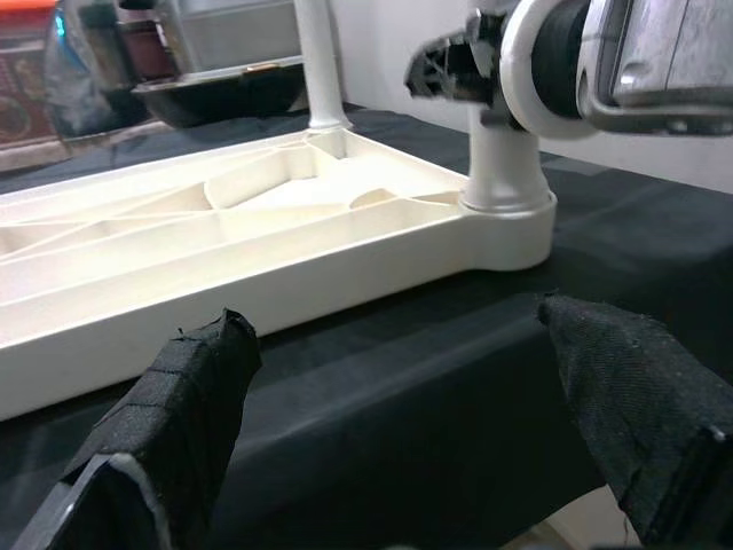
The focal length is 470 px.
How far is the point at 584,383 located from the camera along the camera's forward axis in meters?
0.088

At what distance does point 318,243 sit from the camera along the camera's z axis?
0.267m

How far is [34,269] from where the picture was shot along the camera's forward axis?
27.0 centimetres

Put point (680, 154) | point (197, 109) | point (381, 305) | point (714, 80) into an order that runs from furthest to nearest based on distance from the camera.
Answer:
1. point (197, 109)
2. point (680, 154)
3. point (381, 305)
4. point (714, 80)

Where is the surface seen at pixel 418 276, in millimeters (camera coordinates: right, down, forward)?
(26, 1, 257)

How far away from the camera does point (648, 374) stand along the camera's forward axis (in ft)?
0.226

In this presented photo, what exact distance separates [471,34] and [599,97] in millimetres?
79

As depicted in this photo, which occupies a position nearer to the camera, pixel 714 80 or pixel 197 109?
pixel 714 80

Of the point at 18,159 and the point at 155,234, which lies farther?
the point at 18,159

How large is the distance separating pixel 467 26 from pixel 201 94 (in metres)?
0.745

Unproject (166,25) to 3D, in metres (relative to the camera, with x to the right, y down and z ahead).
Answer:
(-0.390, -0.472, 0.876)

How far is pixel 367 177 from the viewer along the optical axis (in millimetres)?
421

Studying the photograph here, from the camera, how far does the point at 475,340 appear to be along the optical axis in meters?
0.217

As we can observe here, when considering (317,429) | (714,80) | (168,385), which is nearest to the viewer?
(168,385)

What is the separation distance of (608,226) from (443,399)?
18.7 centimetres

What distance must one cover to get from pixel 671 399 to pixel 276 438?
14.9 centimetres

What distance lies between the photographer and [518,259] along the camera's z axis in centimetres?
26.3

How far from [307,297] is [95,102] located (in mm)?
1078

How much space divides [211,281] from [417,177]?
0.176 meters

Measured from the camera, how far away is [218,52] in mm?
814

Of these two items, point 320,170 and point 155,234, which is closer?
point 155,234

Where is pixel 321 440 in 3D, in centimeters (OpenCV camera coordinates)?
(-2.0, 6.5, 18.3)

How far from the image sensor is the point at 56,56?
0.981m
